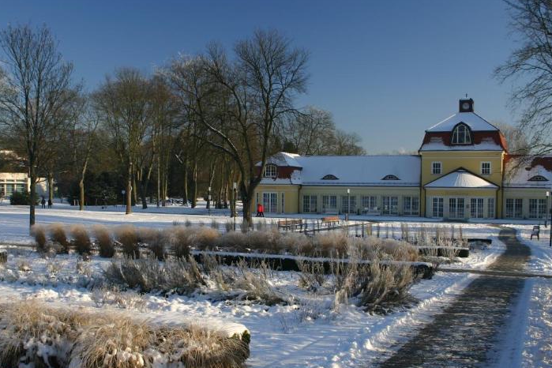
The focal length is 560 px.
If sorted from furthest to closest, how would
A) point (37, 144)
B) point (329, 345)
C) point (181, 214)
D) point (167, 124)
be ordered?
point (181, 214), point (167, 124), point (37, 144), point (329, 345)

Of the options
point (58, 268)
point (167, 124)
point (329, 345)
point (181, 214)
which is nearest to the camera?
point (329, 345)

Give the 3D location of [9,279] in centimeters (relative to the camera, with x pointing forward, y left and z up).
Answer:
(1163, 571, -206)

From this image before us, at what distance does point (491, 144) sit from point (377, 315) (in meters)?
44.6

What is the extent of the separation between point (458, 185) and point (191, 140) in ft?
81.8

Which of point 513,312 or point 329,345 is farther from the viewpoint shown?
point 513,312

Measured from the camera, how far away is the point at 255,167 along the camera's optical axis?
2074 inches

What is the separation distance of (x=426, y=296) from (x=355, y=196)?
4287 cm

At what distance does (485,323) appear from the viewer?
914 centimetres

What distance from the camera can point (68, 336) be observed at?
5.74m

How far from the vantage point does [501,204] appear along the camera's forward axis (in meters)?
49.8

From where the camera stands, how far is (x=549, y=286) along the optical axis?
13154mm

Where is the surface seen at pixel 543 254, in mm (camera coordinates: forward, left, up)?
(20786, -9736, -2588)

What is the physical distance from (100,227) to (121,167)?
45.2 m

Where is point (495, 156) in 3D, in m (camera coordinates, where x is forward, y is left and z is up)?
(50.12, -19.21, 2.36)

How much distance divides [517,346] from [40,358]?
237 inches

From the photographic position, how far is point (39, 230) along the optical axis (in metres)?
17.2

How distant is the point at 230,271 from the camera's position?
40.4ft

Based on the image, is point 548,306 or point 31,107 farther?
point 31,107

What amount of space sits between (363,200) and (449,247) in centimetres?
3572

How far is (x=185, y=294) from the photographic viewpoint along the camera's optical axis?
10729 millimetres

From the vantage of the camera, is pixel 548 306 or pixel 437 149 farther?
pixel 437 149

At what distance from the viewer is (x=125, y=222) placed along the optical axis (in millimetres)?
34429
